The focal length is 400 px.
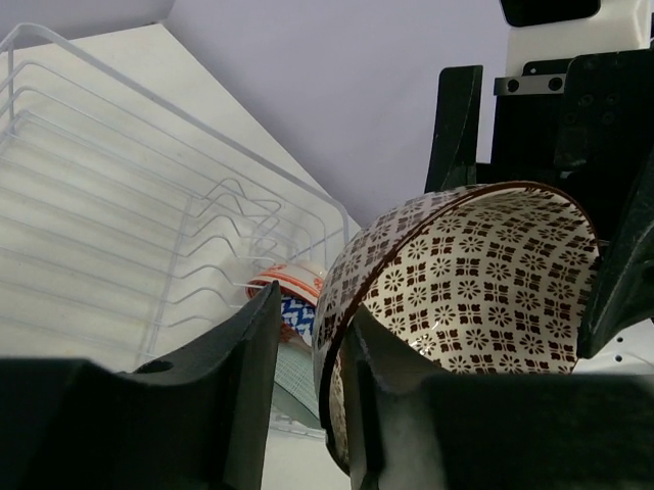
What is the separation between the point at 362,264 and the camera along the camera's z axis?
0.408 ft

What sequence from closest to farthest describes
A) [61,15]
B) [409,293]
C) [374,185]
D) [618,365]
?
[409,293], [618,365], [61,15], [374,185]

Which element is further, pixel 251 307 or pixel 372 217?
pixel 372 217

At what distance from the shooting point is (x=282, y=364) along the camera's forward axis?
361 millimetres

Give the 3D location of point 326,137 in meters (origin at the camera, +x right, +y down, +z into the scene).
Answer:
(0.002, -0.207, 0.749)

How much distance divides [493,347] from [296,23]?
25.17 inches

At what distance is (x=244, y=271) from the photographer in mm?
539

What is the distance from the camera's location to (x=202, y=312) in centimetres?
46.7

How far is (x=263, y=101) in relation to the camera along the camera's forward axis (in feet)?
2.451

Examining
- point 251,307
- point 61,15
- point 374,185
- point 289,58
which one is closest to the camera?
point 251,307

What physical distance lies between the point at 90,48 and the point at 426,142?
0.534m

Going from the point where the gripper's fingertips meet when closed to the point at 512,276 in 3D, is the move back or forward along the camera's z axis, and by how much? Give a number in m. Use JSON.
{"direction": "forward", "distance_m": 0.022}

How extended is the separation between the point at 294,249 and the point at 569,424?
0.601 metres

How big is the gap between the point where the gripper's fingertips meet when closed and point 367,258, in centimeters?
3.5

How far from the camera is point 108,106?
52.0 centimetres

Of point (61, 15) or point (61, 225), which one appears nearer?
point (61, 225)

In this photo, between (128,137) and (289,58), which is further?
(289,58)

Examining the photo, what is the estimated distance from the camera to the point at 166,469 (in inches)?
2.13

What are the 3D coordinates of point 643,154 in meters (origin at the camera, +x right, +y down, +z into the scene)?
(0.136, -0.040, 0.169)

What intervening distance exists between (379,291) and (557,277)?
7.3 centimetres

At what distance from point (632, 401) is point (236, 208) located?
0.578 m

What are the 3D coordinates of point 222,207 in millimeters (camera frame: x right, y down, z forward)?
(-146, -56, 566)

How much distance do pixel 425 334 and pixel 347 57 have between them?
591 millimetres

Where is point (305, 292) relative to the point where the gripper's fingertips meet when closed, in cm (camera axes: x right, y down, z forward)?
(-1.5, 2.8, 25.9)

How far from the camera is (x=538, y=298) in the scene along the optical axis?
0.554 feet

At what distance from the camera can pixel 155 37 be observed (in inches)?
25.85

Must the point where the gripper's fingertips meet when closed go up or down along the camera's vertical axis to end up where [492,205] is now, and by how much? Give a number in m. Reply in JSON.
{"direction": "up", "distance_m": 0.034}
